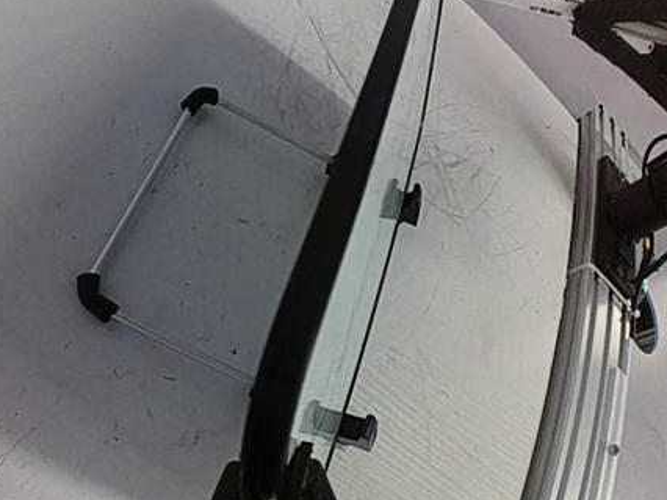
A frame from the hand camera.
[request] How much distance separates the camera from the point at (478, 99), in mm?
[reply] around 523 mm
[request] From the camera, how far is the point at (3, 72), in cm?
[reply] around 24.9 cm
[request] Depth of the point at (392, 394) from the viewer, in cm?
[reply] around 32.0 cm
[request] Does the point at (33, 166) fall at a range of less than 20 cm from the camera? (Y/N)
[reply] N
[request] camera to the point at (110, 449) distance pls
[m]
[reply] around 0.218 m
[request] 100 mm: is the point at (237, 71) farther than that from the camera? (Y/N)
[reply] Y
